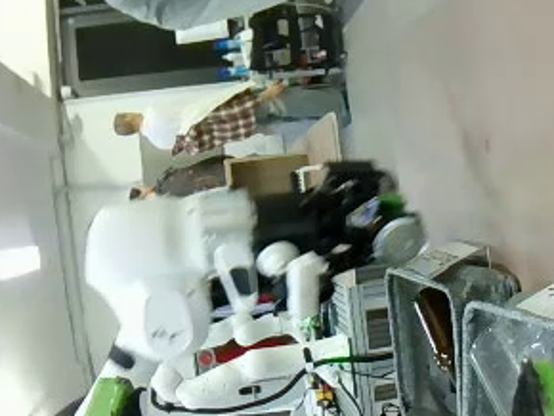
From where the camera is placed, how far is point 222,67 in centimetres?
501.3

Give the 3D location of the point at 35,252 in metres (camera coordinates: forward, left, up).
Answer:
(4.311, 1.565, -0.292)

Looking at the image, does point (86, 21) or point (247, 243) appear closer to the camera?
point (247, 243)

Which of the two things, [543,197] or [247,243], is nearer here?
[543,197]

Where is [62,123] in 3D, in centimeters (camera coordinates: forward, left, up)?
(507.7, 163.3, 63.9)

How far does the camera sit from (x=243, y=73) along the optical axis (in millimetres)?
4621

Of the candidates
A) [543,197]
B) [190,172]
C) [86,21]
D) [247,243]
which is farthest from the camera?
[86,21]

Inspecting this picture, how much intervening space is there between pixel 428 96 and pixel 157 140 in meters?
4.230

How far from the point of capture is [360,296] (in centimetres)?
235.2

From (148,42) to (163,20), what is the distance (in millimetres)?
3858

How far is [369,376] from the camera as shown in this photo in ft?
7.468

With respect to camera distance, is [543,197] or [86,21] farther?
[86,21]

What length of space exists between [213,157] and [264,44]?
2.625 feet

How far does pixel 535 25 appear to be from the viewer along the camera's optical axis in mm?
594

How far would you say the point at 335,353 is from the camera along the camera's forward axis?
2.299 meters

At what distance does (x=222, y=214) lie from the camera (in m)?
0.703

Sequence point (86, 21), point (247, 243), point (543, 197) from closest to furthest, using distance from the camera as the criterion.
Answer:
point (543, 197), point (247, 243), point (86, 21)

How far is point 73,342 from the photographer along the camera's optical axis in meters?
4.708

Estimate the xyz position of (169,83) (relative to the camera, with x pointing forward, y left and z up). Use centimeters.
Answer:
(503.9, 80.1, 92.1)

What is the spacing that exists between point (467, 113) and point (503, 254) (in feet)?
0.573

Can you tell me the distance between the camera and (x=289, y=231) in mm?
706

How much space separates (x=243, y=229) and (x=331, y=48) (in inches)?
148.29

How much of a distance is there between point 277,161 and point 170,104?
2.617m
